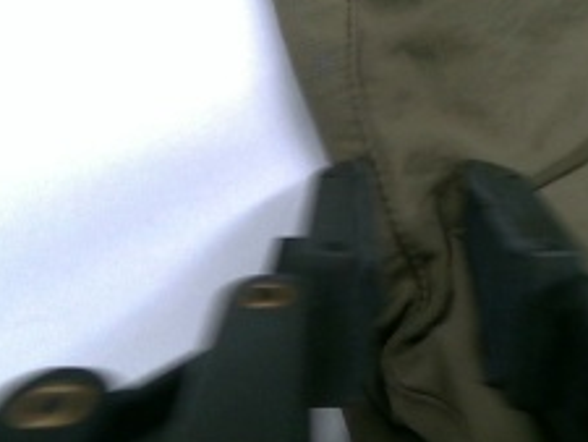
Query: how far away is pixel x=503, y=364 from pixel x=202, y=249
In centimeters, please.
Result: Close to 6.9cm.
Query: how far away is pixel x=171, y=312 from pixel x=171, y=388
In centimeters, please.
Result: Close to 5.1cm.
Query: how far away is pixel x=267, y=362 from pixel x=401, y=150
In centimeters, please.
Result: Close to 5.8cm.
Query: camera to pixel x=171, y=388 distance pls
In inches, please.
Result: The camera is 2.8in from pixel x=171, y=388.
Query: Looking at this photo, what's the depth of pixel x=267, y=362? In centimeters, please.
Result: 6.5cm from the camera.
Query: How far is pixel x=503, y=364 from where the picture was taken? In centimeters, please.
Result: Around 8.0cm.
